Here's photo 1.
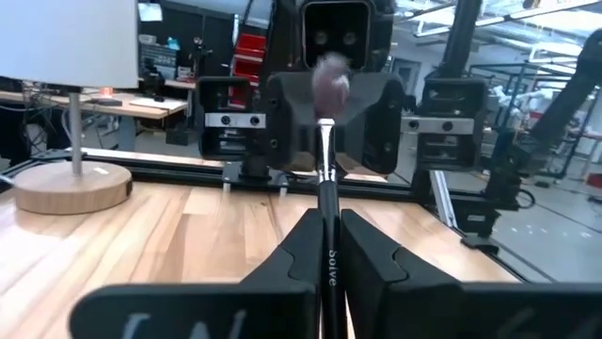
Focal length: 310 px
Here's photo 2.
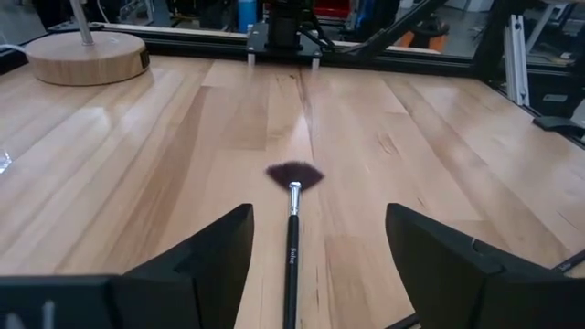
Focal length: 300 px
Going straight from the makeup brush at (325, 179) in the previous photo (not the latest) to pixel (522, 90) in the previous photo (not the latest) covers 519 cm.
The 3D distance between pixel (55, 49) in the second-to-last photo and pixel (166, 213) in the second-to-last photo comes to 24 cm.
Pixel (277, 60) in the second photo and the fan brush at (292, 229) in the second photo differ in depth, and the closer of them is the fan brush at (292, 229) in the second photo.
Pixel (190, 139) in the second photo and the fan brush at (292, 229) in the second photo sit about 15 cm from each other.
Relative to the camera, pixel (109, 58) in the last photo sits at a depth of 37 cm.
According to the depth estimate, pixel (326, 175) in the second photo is 27 cm from the camera.
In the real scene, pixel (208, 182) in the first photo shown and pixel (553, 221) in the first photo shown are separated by 399 cm, point to point.
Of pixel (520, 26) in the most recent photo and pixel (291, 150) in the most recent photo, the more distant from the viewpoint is pixel (520, 26) in the most recent photo.
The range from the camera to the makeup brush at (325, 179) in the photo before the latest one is 11 cm.
